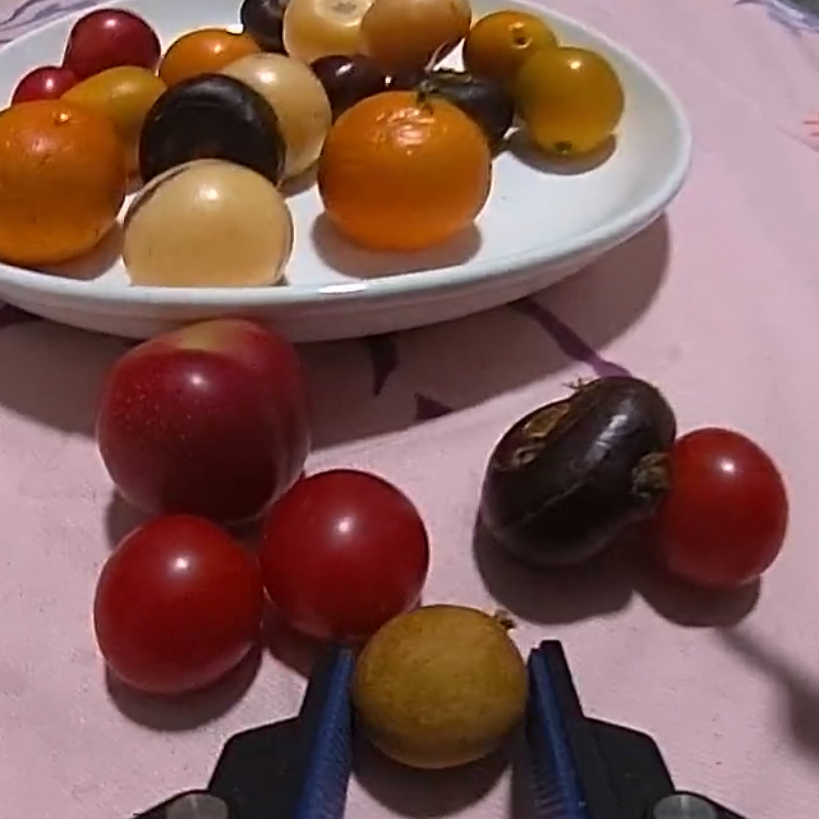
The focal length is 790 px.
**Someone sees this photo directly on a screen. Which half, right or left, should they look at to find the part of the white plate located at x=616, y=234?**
Right.

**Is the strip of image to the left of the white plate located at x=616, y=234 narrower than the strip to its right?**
No.

